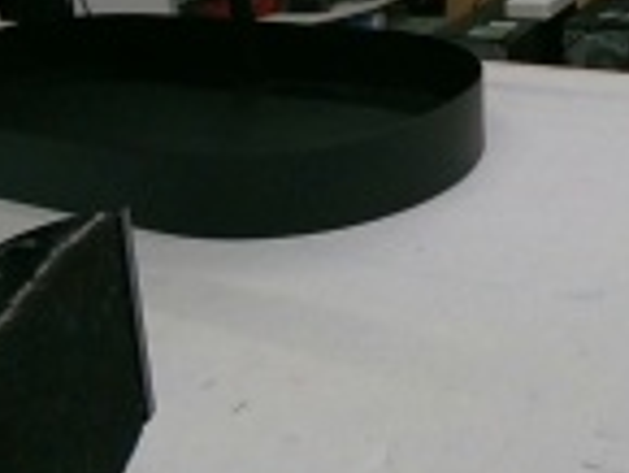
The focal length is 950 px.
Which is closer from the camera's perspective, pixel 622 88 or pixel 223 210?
pixel 223 210

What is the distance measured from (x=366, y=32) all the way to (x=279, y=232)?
15.4 centimetres

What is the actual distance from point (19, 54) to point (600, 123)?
0.310 meters

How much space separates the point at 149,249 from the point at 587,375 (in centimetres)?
15.6

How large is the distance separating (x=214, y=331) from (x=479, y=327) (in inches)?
2.85

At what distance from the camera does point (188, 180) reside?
1.033 feet

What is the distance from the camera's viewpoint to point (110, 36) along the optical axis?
1.696 ft

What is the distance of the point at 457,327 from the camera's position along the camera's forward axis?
0.251 meters

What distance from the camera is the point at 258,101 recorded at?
0.455 metres

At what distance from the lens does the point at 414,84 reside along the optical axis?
422mm

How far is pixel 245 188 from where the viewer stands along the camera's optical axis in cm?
31.0

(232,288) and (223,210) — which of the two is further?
(223,210)

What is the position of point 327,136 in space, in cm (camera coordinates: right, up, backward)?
(0.7, 4.2, -39.8)

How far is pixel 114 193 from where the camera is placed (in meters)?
0.334

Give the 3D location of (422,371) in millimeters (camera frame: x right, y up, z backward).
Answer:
(28, -33, -235)

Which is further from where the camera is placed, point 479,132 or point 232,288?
point 479,132

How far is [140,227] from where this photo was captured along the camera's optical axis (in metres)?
0.335

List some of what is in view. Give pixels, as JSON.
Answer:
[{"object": "tray", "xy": [180, 154]}]
